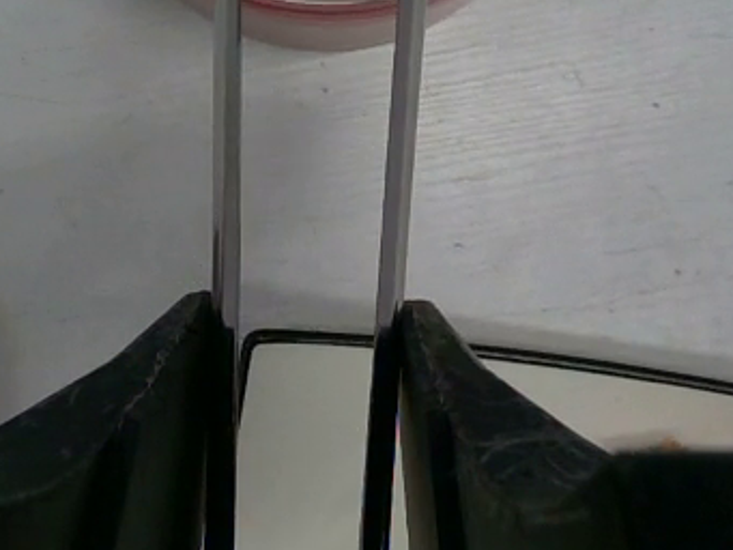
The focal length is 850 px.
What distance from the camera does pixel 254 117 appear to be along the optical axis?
264mm

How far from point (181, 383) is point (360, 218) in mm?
165

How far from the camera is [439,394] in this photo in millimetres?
99

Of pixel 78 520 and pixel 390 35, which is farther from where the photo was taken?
pixel 390 35

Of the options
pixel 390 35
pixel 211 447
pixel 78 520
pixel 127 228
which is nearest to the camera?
pixel 78 520

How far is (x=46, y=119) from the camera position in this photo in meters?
0.260

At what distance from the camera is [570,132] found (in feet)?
0.888

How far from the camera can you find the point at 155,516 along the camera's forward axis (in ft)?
0.316

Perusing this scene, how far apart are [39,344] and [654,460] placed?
10.27 inches

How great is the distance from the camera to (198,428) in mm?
125

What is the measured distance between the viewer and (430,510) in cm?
9.2

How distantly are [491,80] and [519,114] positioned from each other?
0.014 m

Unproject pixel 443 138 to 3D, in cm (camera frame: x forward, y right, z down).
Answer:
(26.8, 2.5, -4.4)

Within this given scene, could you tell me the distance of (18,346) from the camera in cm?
26.9

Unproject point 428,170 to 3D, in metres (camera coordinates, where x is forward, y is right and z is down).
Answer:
(0.270, 0.020, -0.034)

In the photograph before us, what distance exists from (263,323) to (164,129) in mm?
69

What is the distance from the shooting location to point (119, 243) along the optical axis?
0.267 m

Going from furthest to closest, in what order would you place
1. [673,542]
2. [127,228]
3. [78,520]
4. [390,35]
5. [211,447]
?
1. [127,228]
2. [390,35]
3. [211,447]
4. [78,520]
5. [673,542]

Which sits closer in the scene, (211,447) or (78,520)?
(78,520)

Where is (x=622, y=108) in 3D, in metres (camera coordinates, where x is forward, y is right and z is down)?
(0.271, 0.082, -0.054)

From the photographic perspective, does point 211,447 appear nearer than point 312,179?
Yes

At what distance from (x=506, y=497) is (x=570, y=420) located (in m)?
0.221

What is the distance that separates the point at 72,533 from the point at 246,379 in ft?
0.621
